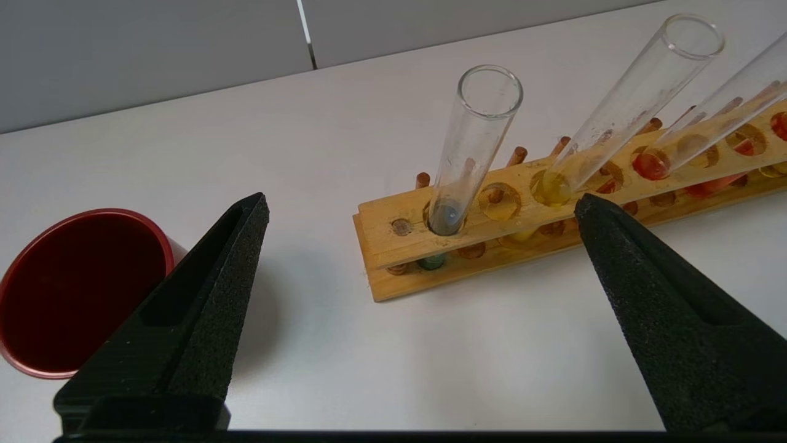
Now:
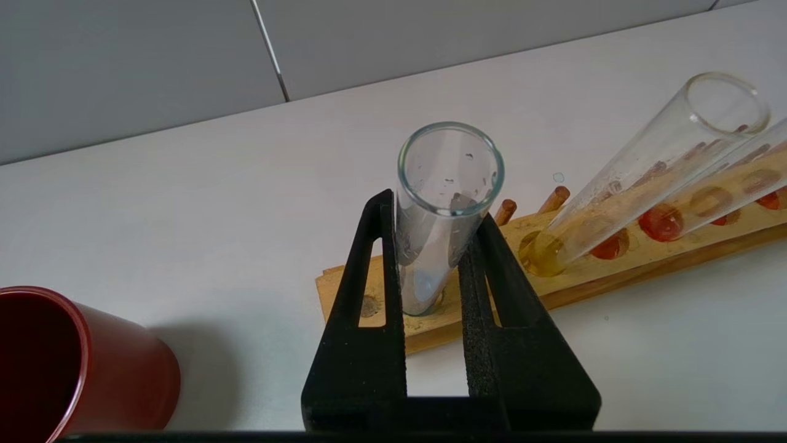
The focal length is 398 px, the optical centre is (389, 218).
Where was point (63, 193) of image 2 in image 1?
[114, 148]
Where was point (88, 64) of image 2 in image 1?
[145, 28]
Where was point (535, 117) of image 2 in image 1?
[543, 86]
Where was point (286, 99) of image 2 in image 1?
[314, 67]
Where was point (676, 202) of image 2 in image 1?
[664, 148]
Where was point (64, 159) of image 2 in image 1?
[114, 118]
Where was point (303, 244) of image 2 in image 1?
[333, 194]
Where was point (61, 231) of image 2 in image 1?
[115, 180]
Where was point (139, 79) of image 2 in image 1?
[187, 43]
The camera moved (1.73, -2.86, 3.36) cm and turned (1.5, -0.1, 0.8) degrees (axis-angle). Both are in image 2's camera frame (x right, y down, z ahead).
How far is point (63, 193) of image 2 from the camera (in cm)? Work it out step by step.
In image 1: (114, 148)
Lens distortion: small
Without the rotation = (114, 148) rotated by (-1.5, 0.1, -0.8) degrees = (115, 163)
Parallax in x = 115 - 63 = 52 px
Pixels from centre = 115 - 389 = -274 px
Depth = (focal length · move right - pixels from centre · move ahead) / parallax = (398 · 1.73 - (-274) · 3.36) / 52 = (688.54 - (-920.64)) / 52 = 1609.18 / 52 = 30.9 cm
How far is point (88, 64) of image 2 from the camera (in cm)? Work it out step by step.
In image 1: (145, 28)
Lens distortion: small
Without the rotation = (145, 28) rotated by (-1.5, 0.1, -0.8) degrees = (146, 44)
Parallax in x = 146 - 88 = 58 px
Pixels from centre = 146 - 389 = -243 px
Depth = (focal length · move right - pixels from centre · move ahead) / parallax = (398 · 1.73 - (-243) · 3.36) / 58 = (688.54 - (-816.48)) / 58 = 1505.02 / 58 = 25.9 cm
